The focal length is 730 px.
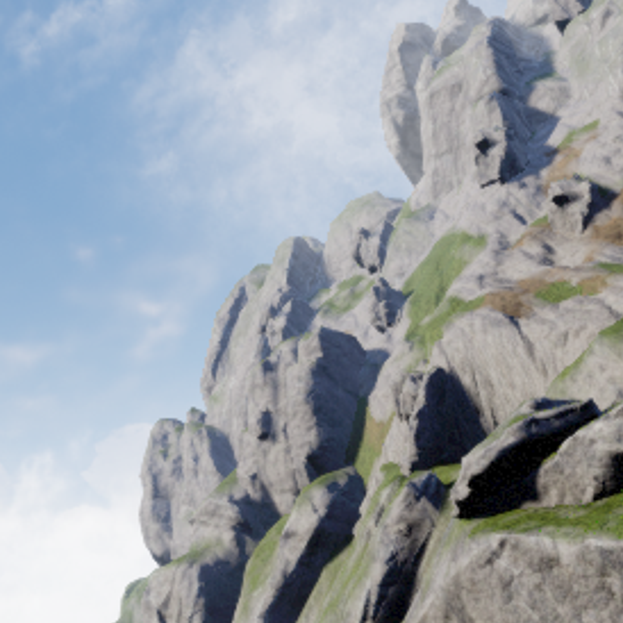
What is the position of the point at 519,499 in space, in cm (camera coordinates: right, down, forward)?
(1179, 1134, 4439)

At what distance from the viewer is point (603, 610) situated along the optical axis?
35.5m

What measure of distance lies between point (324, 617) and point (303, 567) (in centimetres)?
1843

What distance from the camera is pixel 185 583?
74392mm

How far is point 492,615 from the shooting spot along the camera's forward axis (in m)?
40.1

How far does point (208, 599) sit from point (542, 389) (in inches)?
1539

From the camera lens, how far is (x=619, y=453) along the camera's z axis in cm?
4084

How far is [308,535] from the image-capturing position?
237 feet

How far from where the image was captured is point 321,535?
73.3 m

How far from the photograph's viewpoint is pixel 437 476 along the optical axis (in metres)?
63.9

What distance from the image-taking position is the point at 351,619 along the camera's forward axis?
50.8 metres

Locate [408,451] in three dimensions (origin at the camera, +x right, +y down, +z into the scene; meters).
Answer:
(7.97, 12.78, 65.68)

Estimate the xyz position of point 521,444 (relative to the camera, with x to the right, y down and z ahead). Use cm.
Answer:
(1173, 803, 4411)

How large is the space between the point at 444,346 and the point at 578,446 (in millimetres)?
32703

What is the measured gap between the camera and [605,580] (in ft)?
116
